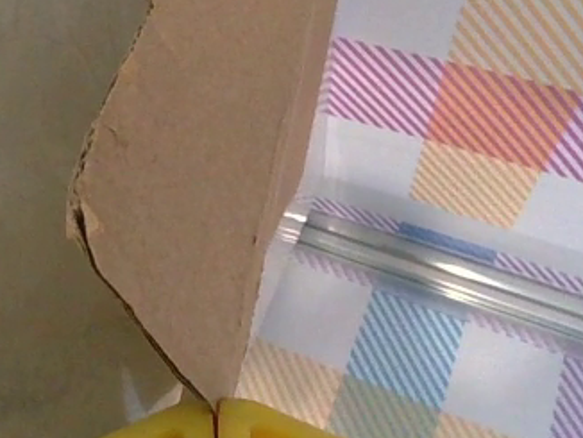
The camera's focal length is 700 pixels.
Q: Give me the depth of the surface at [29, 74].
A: 15.5 centimeters
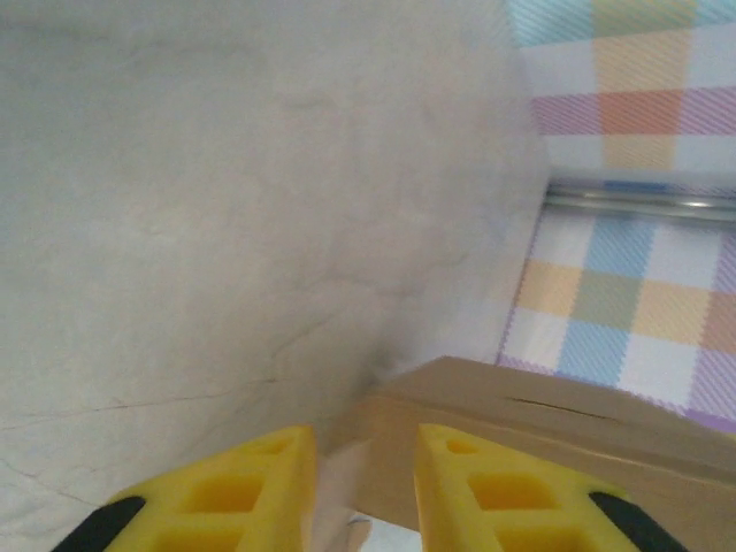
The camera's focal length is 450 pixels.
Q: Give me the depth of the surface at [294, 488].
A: 6.8 centimeters
